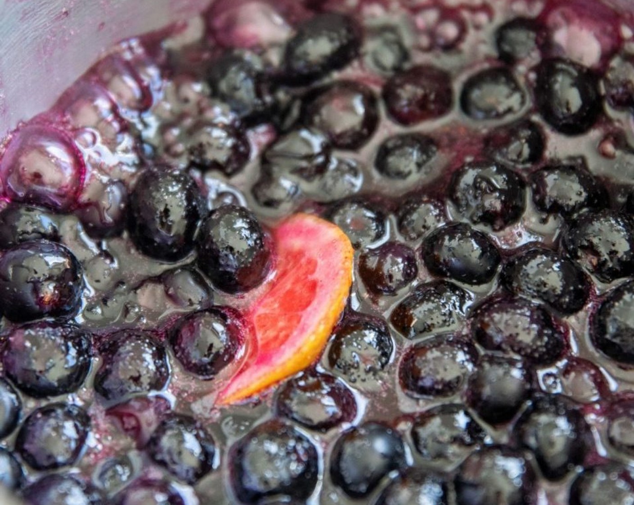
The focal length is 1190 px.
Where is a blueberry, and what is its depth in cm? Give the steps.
Pixel: (165, 213)
Endpoints: (162, 259), (167, 168)
Apparent size = √((167 − 162)² + (259 − 168)²) = 91 px
True size ≈ 1.5 cm
Distance = focal length × true size / apparent size = 1190 × 1.5 / 91 = 19.6 cm
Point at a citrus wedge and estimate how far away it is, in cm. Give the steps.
Pixel: (295, 304)
Endpoints: (243, 399), (331, 223)
Apparent size = √((331 − 243)² + (399 − 223)²) = 197 px
True size ≈ 3.3 cm
Distance = focal length × true size / apparent size = 1190 × 3.3 / 197 = 19.9 cm
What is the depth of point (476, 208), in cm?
20.5
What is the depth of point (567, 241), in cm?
20.3
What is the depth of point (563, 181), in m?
0.20
